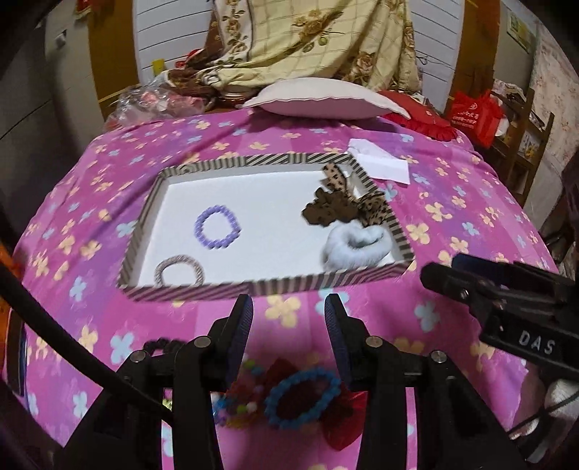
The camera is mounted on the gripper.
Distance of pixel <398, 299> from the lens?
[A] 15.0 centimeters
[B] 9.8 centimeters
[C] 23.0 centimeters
C
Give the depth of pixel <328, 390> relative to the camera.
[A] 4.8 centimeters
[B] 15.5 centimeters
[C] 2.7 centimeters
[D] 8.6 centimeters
B
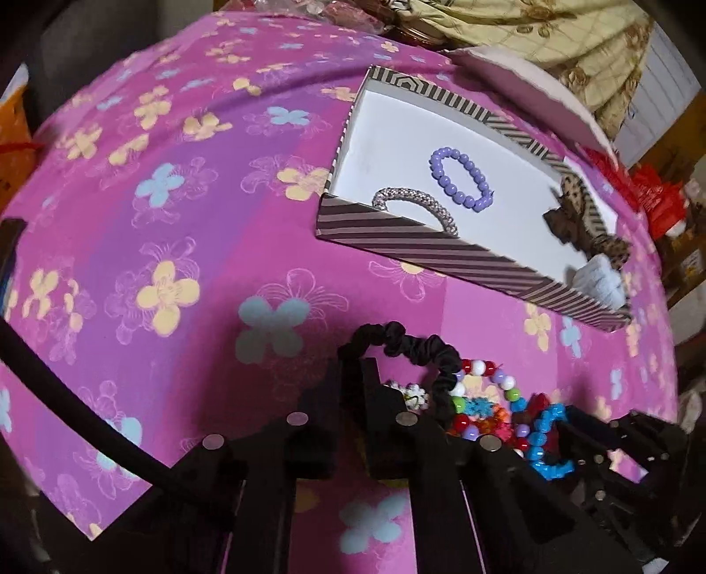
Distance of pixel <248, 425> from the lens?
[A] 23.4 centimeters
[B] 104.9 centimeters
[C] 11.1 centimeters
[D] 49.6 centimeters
C
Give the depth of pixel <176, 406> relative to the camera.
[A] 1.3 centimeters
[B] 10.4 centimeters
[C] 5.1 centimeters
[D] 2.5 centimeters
B
